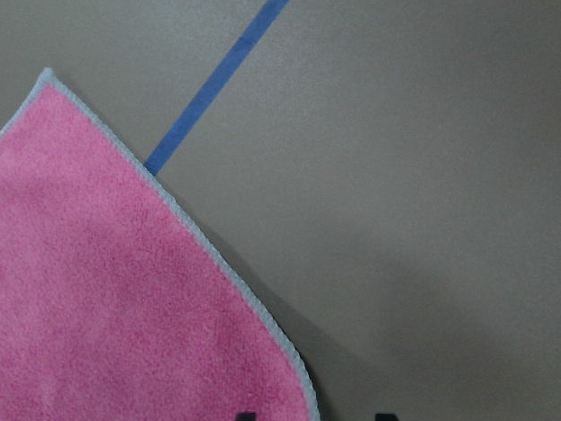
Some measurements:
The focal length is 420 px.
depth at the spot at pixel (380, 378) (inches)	7.0
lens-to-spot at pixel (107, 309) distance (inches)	8.3
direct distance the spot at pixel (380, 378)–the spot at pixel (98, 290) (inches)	5.7
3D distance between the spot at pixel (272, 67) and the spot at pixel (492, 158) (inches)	4.5
